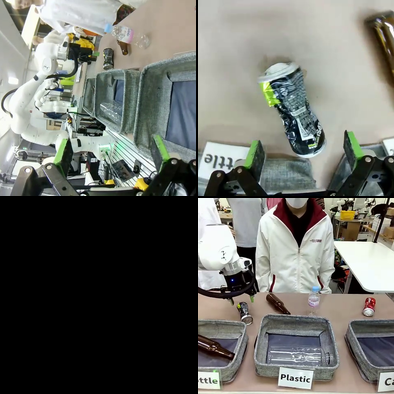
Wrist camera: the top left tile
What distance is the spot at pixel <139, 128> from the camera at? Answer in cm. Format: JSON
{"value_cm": 38.4}
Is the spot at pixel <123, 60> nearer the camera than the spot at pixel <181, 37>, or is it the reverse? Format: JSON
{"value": "spot at pixel <181, 37>"}
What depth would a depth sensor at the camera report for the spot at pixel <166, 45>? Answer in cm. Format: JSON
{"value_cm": 41.1}
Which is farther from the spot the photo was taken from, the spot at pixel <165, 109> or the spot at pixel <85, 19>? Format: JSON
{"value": "spot at pixel <85, 19>"}
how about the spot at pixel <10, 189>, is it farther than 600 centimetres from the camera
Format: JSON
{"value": false}
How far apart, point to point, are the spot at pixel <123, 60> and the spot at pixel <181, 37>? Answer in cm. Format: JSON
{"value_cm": 37.1}
